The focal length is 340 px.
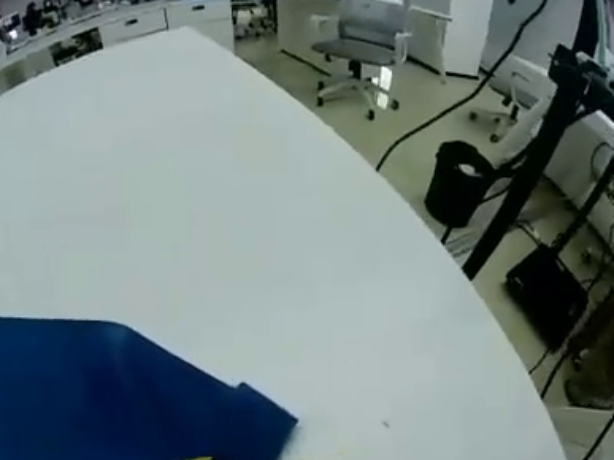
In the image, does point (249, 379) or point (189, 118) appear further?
point (189, 118)

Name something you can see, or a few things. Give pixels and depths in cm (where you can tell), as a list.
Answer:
- blue sleeve [57,422]: 10.1 cm
- black bin [457,181]: 118.5 cm
- black stand [587,105]

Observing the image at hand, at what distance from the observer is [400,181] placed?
1.504 metres

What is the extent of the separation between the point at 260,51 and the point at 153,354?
3.524m

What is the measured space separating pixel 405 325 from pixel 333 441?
0.069 meters

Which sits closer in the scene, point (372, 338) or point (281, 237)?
point (372, 338)

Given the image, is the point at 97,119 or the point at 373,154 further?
the point at 373,154

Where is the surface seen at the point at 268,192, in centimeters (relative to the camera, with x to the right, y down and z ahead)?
(-2.5, -2.5, 22.4)

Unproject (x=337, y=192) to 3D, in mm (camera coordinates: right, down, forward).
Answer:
(21, -26, 231)

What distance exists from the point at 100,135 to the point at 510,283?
1.321 m

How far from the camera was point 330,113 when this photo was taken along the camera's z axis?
1.965 m

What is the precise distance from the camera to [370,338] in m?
0.154

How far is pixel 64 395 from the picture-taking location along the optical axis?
111 millimetres

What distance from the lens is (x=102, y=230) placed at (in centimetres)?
19.3

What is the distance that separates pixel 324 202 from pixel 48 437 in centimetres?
20.9

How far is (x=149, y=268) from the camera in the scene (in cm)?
17.2

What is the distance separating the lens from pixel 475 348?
154 mm

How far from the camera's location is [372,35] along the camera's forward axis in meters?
1.945
